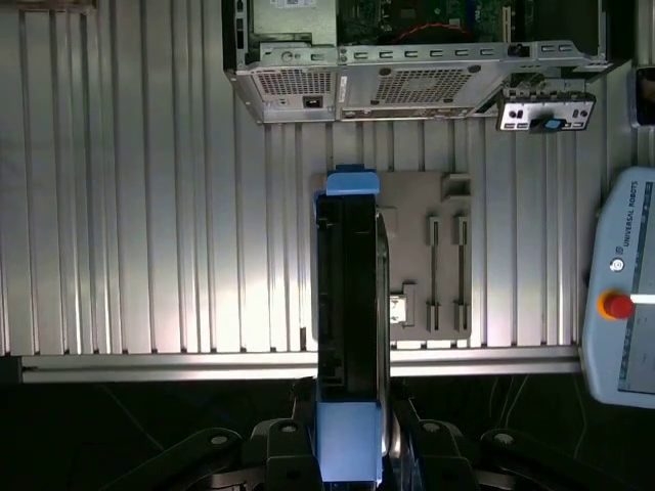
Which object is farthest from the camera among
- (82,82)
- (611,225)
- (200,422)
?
(200,422)

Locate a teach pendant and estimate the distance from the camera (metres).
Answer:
[623,285], 0.493 metres

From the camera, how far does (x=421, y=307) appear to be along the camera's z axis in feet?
1.711

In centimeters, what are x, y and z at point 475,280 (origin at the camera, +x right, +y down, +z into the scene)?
(19.4, 4.0, 53.0)

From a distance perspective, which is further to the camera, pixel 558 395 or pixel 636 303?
pixel 558 395

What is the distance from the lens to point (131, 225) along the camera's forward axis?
0.528 metres

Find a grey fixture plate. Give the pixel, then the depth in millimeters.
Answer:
[426, 256], 520 millimeters

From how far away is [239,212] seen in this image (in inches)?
20.78

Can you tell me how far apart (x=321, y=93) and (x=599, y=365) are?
0.474 meters

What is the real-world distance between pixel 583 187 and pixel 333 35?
1.258ft

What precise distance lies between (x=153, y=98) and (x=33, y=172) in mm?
186

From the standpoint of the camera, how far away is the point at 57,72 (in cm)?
52.2

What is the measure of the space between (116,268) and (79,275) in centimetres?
5.1

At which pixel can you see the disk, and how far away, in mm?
[348,297], 131 mm

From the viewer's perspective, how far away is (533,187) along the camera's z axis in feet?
1.722

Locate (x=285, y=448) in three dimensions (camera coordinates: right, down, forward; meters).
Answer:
(-0.010, 0.049, 0.099)

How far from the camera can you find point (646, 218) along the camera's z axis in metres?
0.489

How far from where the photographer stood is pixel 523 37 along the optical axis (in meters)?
0.497

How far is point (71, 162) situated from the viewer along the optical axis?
0.525 meters

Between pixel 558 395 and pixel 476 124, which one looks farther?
pixel 558 395
